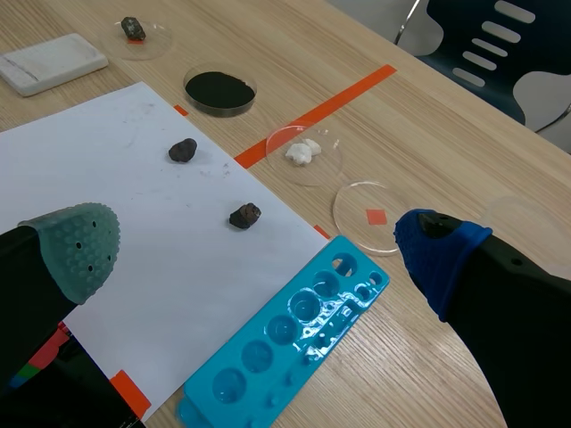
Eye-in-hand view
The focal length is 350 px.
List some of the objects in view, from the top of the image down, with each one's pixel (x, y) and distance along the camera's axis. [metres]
1. dark rock: [133, 30]; 0.447 m
2. clear petri dish: [158, 41]; 0.466 m
3. black chair: [486, 46]; 1.044 m
4. petri dish with black powder: [220, 90]; 0.432 m
5. white rock: [315, 149]; 0.402 m
6. dark rock: [184, 151]; 0.354 m
7. white rock: [300, 153]; 0.388 m
8. clear petri dish: [324, 168]; 0.401 m
9. clear petri dish: [366, 212]; 0.378 m
10. dark rock: [244, 218]; 0.323 m
11. clear petri dish: [525, 226]; 0.417 m
12. white paper sheet: [204, 245]; 0.320 m
13. blue test tube rack: [259, 371]; 0.203 m

